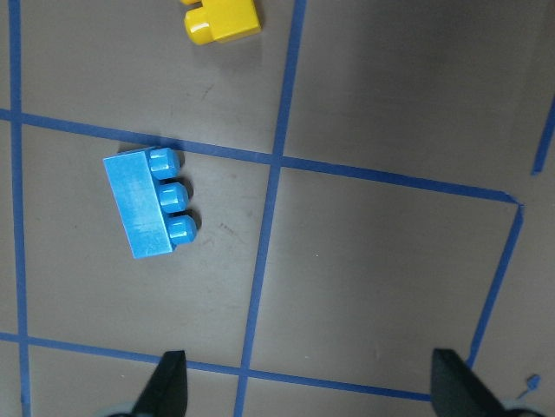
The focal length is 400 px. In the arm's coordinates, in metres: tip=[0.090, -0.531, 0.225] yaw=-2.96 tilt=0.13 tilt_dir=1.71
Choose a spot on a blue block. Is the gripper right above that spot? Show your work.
Blue block: at (152, 203)
Spot straight below the gripper: (295, 210)
Error right in the image ≈ -0.126 m
Error up in the image ≈ 0.018 m
Image right, in the arm's axes = (cos(yaw), sin(yaw)) = (cos(-2.96), sin(-2.96)) = (-0.984, -0.181)
Image up, in the arm's axes = (-sin(yaw), cos(yaw)) = (0.181, -0.984)
Move = error right × image right + error up × image up = -0.126 × (-0.984, -0.181) + 0.018 × (0.181, -0.984) = (0.127, 0.005) m
New position = tip + move = (0.090, -0.531) + (0.127, 0.005) = (0.217, -0.526) m
Length of the move = √(0.127² + 0.005²) = 0.127 m
Lined up (within 0.02 m)? 0.127 ≥ 0.02, so no
